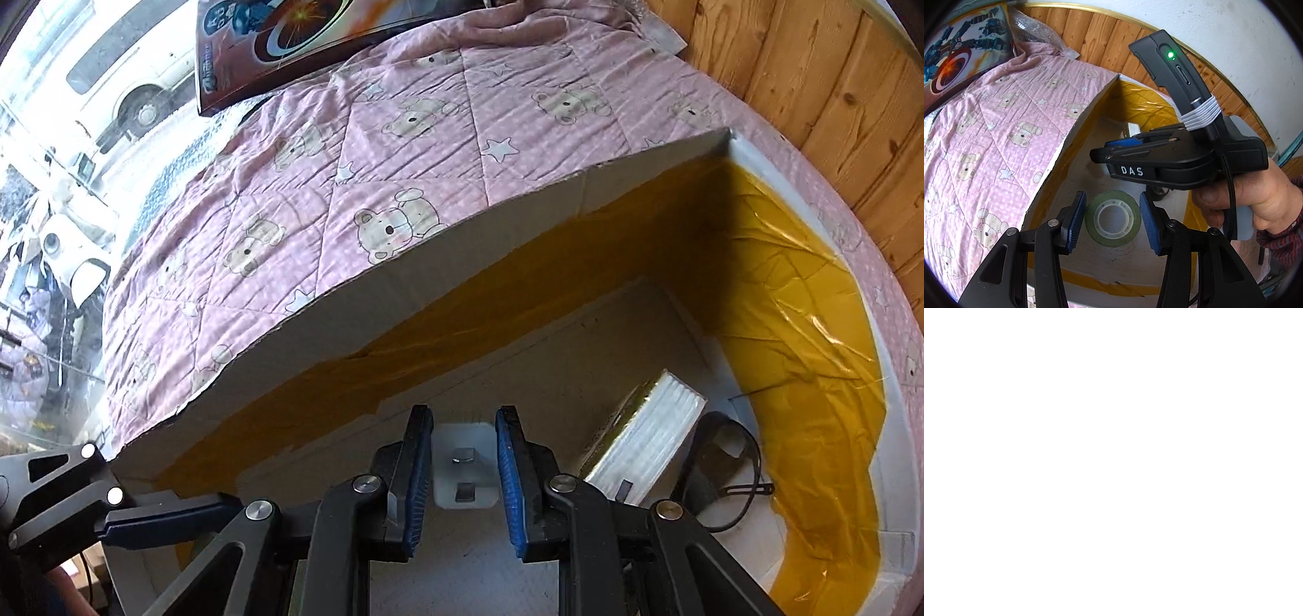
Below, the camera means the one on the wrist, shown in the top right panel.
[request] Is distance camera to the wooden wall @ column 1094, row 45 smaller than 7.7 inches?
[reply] no
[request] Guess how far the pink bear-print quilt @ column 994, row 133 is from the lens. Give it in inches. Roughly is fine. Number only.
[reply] 9
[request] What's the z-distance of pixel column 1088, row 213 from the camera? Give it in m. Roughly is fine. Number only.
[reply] 0.11
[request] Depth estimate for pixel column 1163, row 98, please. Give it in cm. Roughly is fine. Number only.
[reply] 25
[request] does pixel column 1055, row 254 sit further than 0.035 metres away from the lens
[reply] yes
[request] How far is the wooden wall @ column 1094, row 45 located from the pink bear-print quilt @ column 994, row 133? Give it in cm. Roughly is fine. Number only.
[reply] 45
